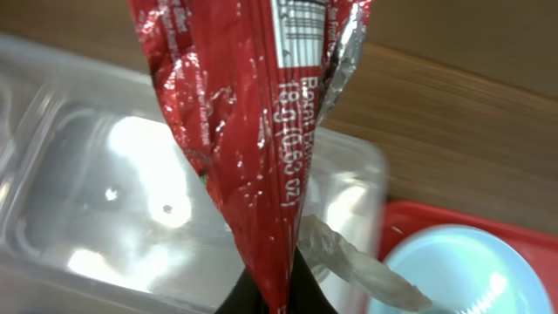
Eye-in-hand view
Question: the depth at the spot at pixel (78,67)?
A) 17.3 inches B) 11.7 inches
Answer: B

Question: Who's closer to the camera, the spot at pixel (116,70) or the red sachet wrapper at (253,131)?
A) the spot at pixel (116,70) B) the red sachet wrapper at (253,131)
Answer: B

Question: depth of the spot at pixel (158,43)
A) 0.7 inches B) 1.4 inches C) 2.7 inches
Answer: C

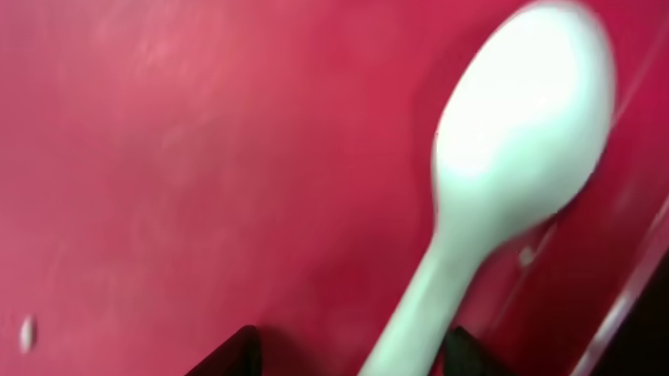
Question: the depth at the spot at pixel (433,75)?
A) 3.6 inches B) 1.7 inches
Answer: A

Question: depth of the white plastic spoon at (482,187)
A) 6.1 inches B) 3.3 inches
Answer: B

